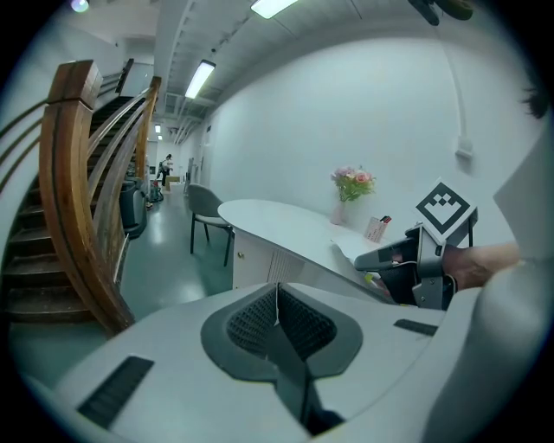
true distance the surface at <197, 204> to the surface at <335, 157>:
109.1 cm.
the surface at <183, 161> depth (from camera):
368.1 cm.
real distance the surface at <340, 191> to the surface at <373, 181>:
16.6 cm.
